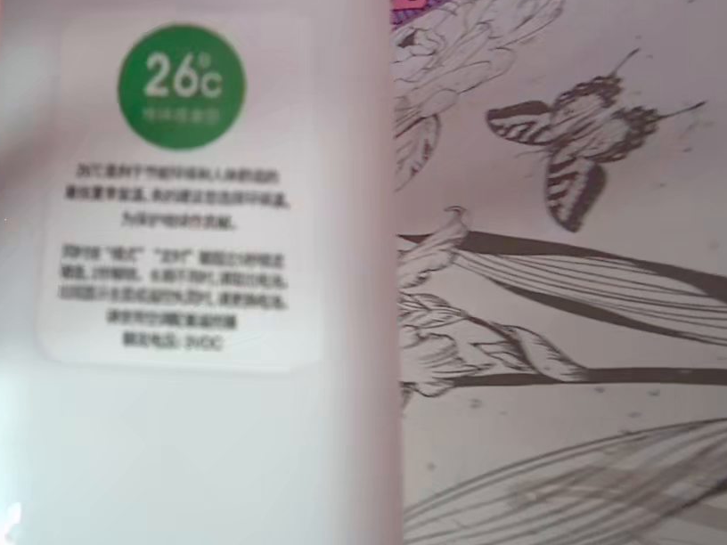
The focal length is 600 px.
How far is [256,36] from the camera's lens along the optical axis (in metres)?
0.077

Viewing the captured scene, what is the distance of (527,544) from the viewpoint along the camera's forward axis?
24.2 centimetres

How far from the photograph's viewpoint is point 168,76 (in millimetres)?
73

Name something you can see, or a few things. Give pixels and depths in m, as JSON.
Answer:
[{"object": "remote control", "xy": [181, 289], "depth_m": 0.069}]

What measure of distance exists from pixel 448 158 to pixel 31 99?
12.38 inches

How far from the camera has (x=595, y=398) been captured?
258mm

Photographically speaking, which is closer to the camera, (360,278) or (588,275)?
(360,278)

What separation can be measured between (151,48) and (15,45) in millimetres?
18

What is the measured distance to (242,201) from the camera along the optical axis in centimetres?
7.3

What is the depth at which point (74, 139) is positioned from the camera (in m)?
0.068

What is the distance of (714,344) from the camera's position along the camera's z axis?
250 mm

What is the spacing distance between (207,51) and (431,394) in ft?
0.774

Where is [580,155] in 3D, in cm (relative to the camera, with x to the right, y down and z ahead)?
(9.1, -5.1, 32.1)

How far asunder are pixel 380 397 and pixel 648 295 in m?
0.217

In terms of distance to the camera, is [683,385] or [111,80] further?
[683,385]

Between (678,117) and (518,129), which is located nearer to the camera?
(678,117)

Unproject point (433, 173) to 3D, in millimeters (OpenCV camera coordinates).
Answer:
(34, -53, 369)

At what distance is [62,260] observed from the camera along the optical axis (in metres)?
0.066
